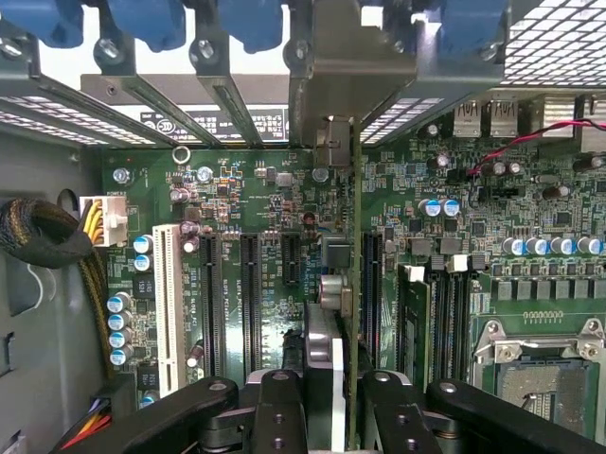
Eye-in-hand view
Can you tell how far the gpu near (332, 294) is from the camera? Reply in plain English. Approximately 13.3 centimetres.
Work out how far the motherboard near (257, 189) is from the camera's viewpoint. Reply in plain English. The depth is 18.9 centimetres.
I need to know if the point at (335, 201) is closer than 7.8 centimetres to the camera. no
the depth at the processor socket near (545, 378)? Reply in plain English. It's roughly 20.0 centimetres from the lens.
Where along the depth axis is the point at (512, 199), counting from the camera? Reply in plain English. 19.3 centimetres.
How far is the motherboard near (257, 189) to the gpu near (332, 294)? Reply in plain English. 7.9 centimetres or so.
